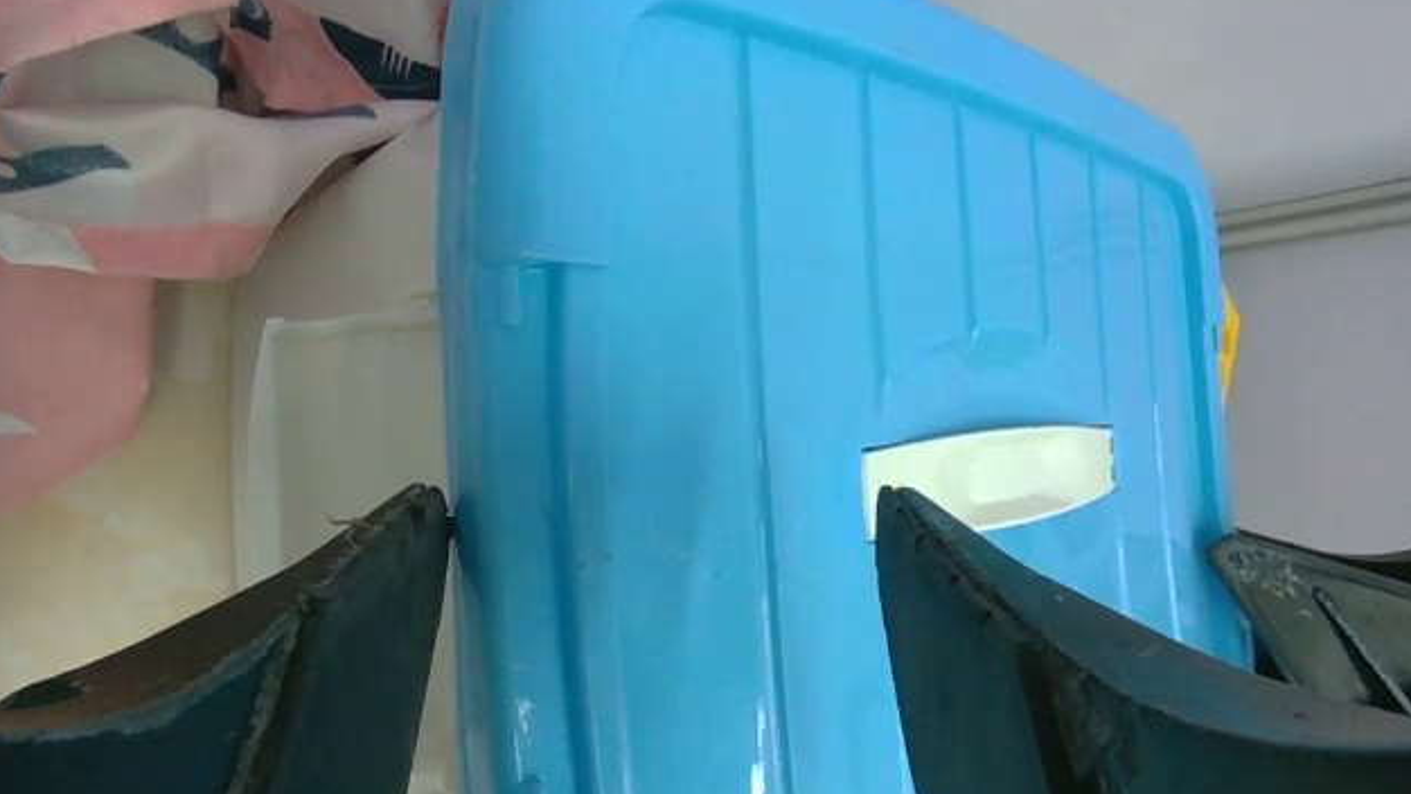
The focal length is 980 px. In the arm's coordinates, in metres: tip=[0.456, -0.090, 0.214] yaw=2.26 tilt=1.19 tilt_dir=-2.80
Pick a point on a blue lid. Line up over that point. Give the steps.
Blue lid: pixel (826, 237)
Spot straight below the gripper: (604, 516)
Gap right in the picture ≈ 0.057 m
Gap up in the picture ≈ 0.062 m
Picture right, in the arm's axes = (cos(yaw), sin(yaw)) = (cos(2.26), sin(2.26)) = (-0.636, 0.772)
Picture up, in the arm's axes = (-sin(yaw), cos(yaw)) = (-0.772, -0.636)
Move = gap right × picture right + gap up × picture up = 0.057 × (-0.636, 0.772) + 0.062 × (-0.772, -0.636) = (-0.084, 0.005) m
Goal = tip + move = (0.456, -0.090) + (-0.084, 0.005) = (0.372, -0.085) m
Distance to move = √((-0.084)² + 0.005²) = 0.084 m
Already lined up (within 0.02 m)? 0.084 ≥ 0.02, so no
